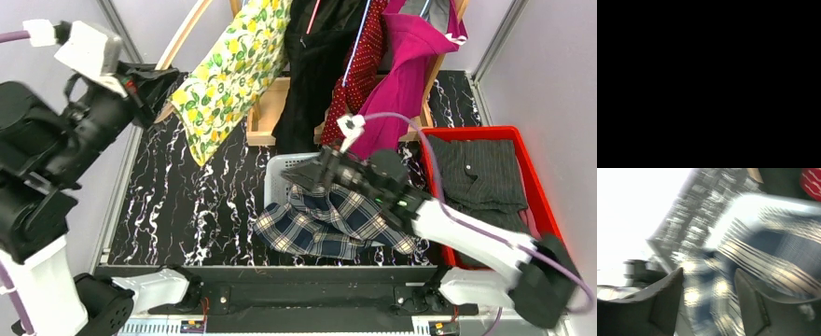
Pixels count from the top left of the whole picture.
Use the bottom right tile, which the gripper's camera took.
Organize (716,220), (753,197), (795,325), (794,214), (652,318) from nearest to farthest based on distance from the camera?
(795,325)
(652,318)
(794,214)
(753,197)
(716,220)

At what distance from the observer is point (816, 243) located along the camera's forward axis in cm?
17.9

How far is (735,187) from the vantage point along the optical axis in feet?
1.490

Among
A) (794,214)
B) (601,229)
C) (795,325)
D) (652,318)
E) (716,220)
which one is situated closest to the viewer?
(795,325)

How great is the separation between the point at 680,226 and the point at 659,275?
0.213 m

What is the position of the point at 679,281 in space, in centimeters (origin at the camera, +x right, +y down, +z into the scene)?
(-3.0, 2.8, 13.5)

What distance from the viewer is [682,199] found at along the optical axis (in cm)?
61.6

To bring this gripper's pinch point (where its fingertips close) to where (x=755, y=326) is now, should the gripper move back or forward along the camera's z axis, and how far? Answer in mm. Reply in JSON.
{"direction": "back", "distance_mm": 60}

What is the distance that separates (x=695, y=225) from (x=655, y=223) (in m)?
0.293

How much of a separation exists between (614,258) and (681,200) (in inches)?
17.37

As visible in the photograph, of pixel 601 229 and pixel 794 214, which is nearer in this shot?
pixel 794 214

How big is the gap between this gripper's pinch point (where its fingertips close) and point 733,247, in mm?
107

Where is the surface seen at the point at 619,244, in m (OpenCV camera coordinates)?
(-0.447, -0.044, 0.663)

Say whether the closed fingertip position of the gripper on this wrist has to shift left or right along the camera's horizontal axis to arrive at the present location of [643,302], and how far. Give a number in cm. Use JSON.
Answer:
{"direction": "left", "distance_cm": 3.0}

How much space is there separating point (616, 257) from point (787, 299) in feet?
2.632

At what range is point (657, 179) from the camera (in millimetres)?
615

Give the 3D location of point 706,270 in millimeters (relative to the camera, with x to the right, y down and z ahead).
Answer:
(-7, 31, 253)

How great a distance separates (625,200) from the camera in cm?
58.9

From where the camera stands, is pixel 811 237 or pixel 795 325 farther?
pixel 811 237

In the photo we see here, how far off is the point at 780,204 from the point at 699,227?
30.5cm

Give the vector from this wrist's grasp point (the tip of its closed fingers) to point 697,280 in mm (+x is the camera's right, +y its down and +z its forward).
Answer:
(-22, 30, 105)

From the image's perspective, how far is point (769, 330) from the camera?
0.070m

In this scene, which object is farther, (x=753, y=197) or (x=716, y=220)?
(x=716, y=220)

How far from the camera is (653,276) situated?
0.466m

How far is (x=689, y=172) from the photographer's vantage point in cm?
64.7

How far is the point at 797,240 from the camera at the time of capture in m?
0.194

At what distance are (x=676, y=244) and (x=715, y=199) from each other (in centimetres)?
22.7
